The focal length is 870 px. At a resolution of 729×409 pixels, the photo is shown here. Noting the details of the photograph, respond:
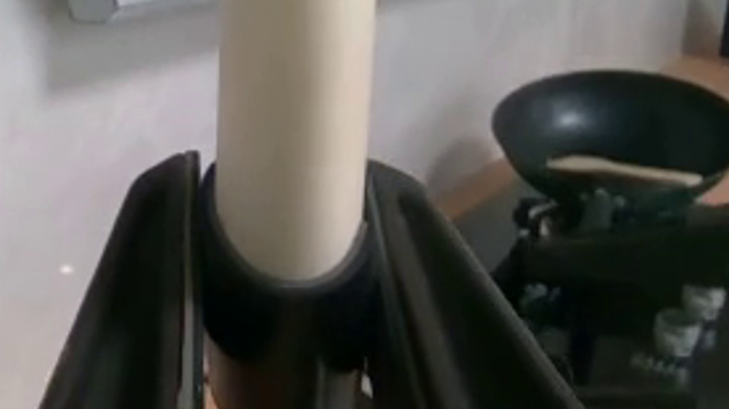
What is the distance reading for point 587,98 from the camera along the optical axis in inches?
42.69

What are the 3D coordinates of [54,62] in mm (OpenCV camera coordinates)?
(-255, -118, 670)

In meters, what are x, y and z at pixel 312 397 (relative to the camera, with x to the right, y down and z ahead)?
(-0.007, 0.024, 0.107)

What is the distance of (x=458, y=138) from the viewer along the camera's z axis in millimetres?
1129

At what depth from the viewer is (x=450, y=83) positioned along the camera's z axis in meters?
1.079

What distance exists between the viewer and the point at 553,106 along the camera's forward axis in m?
1.075

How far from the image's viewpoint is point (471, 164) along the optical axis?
1177 millimetres

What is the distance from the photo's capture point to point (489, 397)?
0.081 m

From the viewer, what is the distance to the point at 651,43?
1527 mm

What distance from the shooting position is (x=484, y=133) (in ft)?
3.859

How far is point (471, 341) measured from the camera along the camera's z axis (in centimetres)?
8.7
